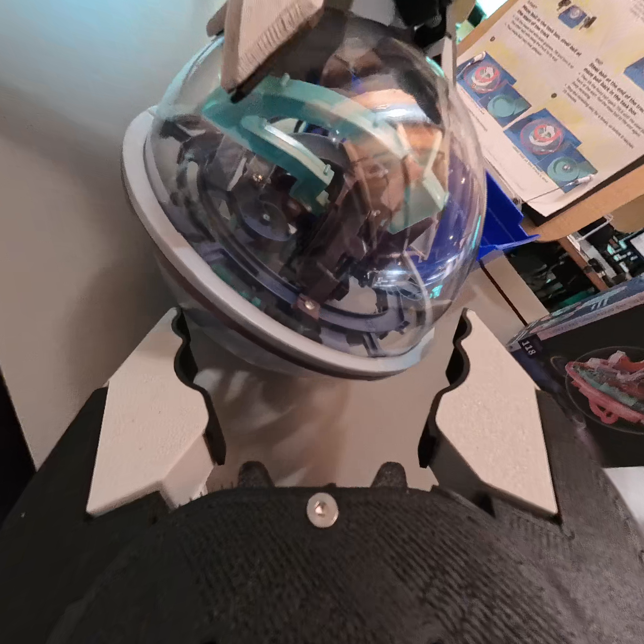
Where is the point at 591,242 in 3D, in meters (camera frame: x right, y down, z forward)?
(1.820, -0.541, 1.827)

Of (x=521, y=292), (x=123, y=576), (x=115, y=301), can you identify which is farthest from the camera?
(x=521, y=292)

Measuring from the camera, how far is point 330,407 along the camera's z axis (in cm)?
19.3

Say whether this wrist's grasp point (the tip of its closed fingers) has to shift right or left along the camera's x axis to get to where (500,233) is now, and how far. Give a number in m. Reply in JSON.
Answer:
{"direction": "right", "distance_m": 0.261}

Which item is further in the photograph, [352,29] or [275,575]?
[352,29]

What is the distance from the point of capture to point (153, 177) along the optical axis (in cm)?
8.6

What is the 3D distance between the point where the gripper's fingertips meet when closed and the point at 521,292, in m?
0.566

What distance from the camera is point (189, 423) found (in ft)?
0.227

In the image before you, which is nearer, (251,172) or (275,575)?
(275,575)

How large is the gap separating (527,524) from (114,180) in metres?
0.264

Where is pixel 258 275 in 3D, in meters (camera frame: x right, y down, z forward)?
(-0.020, -0.015, 0.085)

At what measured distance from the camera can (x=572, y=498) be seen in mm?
55

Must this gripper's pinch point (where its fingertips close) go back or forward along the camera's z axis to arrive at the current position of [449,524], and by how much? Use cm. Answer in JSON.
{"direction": "back", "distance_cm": 10.5}

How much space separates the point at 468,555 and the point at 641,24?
63.6 cm

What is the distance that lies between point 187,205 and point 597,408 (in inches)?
17.68

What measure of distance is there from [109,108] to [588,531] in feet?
1.118

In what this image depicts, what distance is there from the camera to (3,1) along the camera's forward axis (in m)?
0.207

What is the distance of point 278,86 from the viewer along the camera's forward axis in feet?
0.249

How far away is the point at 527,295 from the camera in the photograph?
22.07 inches

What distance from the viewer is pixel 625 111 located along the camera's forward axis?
349 mm

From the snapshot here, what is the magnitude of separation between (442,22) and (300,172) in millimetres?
139

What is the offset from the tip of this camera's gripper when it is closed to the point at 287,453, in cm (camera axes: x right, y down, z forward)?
(-2.1, 9.4, 1.0)

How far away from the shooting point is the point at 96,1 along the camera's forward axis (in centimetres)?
26.5

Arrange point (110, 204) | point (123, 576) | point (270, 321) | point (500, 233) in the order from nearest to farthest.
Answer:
point (123, 576) → point (270, 321) → point (110, 204) → point (500, 233)

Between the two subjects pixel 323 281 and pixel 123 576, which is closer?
pixel 123 576

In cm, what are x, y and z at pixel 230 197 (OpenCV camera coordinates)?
(-2.8, -3.9, 8.4)

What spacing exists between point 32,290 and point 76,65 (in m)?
0.211
